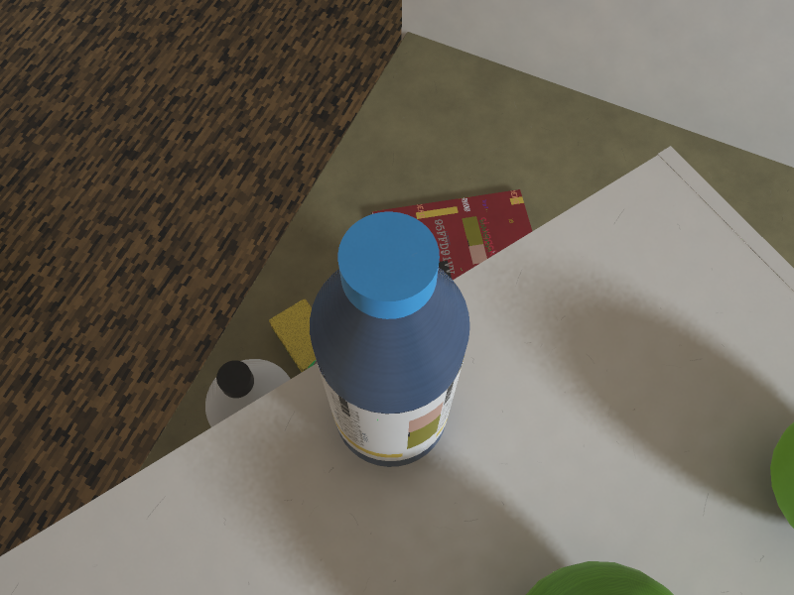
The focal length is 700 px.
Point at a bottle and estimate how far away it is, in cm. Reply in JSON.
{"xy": [389, 339], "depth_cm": 22.3}
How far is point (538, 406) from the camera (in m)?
0.364
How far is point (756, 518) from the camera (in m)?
0.341
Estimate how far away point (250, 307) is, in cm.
97.6
